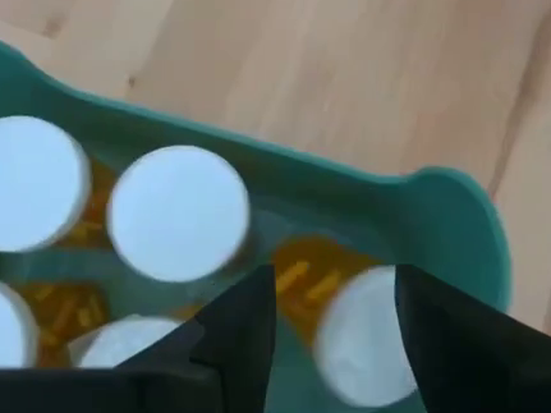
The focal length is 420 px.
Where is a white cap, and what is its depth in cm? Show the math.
Position in the image: (17, 168)
Edge pixels: (15, 116), (15, 251)
Apparent size = 251 − 116 = 135 px
Real size ≈ 4.4 cm
Distance = focal length × real size ÷ apparent size = 420 × 4.4 ÷ 135 = 13.7 cm
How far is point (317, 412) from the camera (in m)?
0.19
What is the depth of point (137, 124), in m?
0.16
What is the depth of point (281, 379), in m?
0.19
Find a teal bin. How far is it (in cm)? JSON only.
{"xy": [417, 219], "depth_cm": 16.0}
